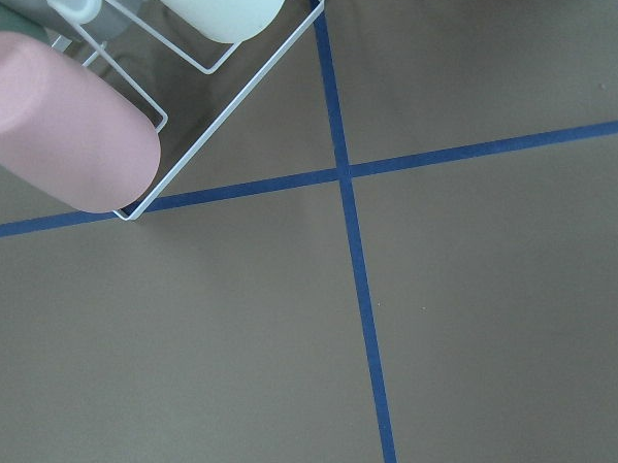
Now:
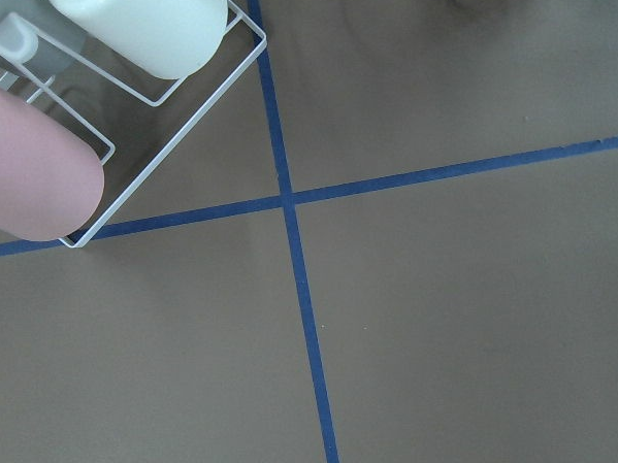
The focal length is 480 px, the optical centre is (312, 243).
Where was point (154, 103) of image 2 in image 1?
[207, 70]
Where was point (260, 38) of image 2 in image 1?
[317, 1]
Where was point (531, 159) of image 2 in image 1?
[607, 130]
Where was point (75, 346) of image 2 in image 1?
[129, 319]
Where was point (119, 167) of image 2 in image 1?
[171, 138]
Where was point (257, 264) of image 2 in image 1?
[311, 239]
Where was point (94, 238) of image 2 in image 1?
[147, 211]
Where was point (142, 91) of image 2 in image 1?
[196, 57]
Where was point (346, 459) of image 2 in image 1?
[399, 439]
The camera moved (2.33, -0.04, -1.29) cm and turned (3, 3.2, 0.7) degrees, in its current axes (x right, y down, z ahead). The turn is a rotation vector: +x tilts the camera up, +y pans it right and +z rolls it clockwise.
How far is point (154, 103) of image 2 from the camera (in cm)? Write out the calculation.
In image 1: (207, 70)
Lens distortion: small
With the camera's turn undone = (207, 70) rotated by (-3, -3.2, -0.7) degrees = (179, 97)
Shift in x = 179 - 154 = 25 px
Pixels from centre = 179 - 312 = -133 px
Depth = (focal length × move right - pixels from centre × move ahead) / shift = (480 × 2.33 - (-133) × (-1.29)) / 25 = (1118.4 - 171.57) / 25 = 946.83 / 25 = 37.9 cm
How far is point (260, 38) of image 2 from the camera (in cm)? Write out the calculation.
In image 1: (317, 1)
Lens distortion: small
With the camera's turn undone = (317, 1) rotated by (-3, -3.2, -0.7) degrees = (288, 32)
Shift in x = 288 - 260 = 28 px
Pixels from centre = 288 - 312 = -24 px
Depth = (focal length × move right - pixels from centre × move ahead) / shift = (480 × 2.33 - (-24) × (-1.29)) / 28 = (1118.4 - 30.96) / 28 = 1087.44 / 28 = 38.8 cm
